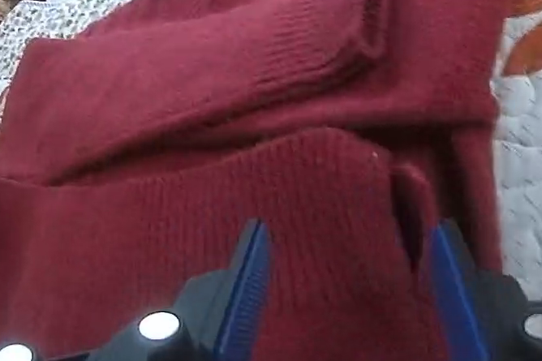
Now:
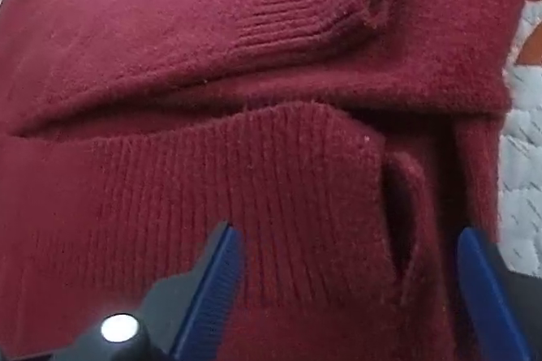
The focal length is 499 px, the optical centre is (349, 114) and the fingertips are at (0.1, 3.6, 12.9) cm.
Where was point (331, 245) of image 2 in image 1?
[351, 251]
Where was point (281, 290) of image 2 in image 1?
[309, 295]
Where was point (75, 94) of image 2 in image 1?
[105, 142]
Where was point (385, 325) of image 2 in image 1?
[406, 319]
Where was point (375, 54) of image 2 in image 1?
[375, 81]
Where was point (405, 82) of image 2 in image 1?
[403, 102]
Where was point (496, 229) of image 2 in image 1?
[498, 224]
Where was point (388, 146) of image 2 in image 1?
[394, 159]
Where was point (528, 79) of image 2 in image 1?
[514, 88]
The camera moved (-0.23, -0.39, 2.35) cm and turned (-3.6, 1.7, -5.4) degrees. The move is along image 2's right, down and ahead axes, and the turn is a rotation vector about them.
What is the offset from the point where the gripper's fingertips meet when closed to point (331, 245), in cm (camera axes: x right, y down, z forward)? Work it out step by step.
Same point in image 1: (351, 251)
Lens distortion: small
Corrected for the turn = (351, 251) rotated by (3.6, -1.7, 5.4) degrees = (325, 217)
Disparity in y = 217 - 245 = -28 px
Pixels from centre = 217 - 114 = 103 px
Depth = (focal length * move down - pixels from centre * move ahead) / disparity = (499 * (-0.39) - 103 * 2.35) / (-28) = (-194.61 - 242.05) / (-28) = -436.66 / (-28) = 15.6 cm
Right of the camera = (x - centre x) * depth / focal length = (331 - 349) * 15.6 / 499 = -0.6 cm
Down from the camera = (y - centre y) * depth / focal length = (245 - 114) * 15.6 / 499 = 4.1 cm
From the fingertips = (right, down, depth) - fingertips = (-0.6, 4.1, 15.6) - (0.1, 3.6, 12.9) = (-0.7, 0.5, 2.7) cm
Is that point where the fingertips would close? no
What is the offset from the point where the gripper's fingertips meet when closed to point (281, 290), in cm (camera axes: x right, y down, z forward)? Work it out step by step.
Same point in image 1: (309, 295)
Lens distortion: small
Corrected for the turn = (309, 295) rotated by (3.6, -1.7, 5.4) degrees = (280, 256)
Disparity in y = 256 - 290 = -34 px
Pixels from centre = 256 - 114 = 142 px
Depth = (focal length * move down - pixels from centre * move ahead) / disparity = (499 * (-0.39) - 142 * 2.35) / (-34) = (-194.61 - 333.7) / (-34) = -528.31 / (-34) = 15.5 cm
Right of the camera: about -2.3 cm
Down from the camera: about 5.8 cm
From the fingertips = (right, down, depth) - fingertips = (-2.3, 5.8, 15.5) - (0.1, 3.6, 12.9) = (-2.4, 2.2, 2.6) cm
Is that point where the fingertips would close? no
